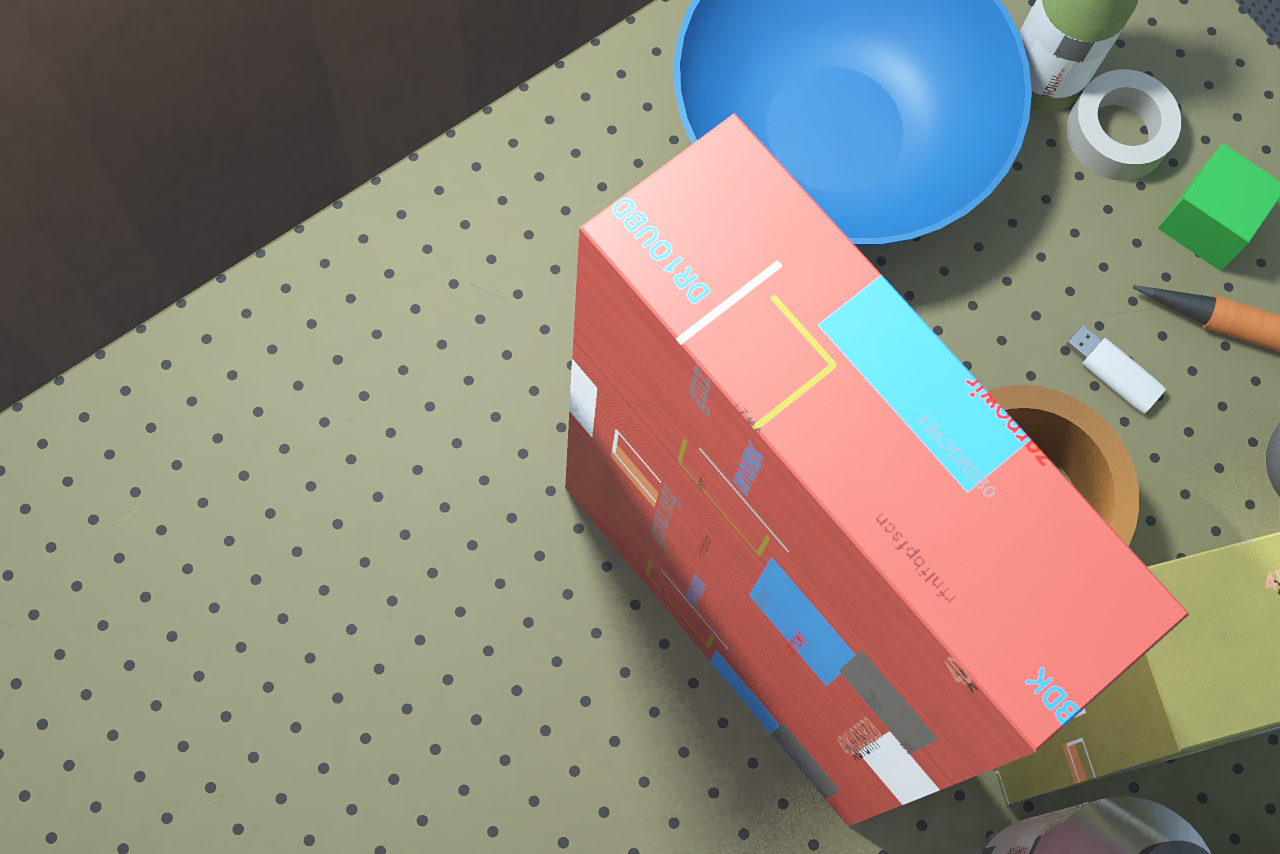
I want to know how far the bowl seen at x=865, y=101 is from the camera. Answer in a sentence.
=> The depth at the bowl seen at x=865, y=101 is 0.866 m.
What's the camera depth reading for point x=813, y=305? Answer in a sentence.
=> The estimated depth of point x=813, y=305 from the camera is 0.510 m.
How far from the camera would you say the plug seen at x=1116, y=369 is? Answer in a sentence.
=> The plug seen at x=1116, y=369 appears at a camera distance of 0.828 m.
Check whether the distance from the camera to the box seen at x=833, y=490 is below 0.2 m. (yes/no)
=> no
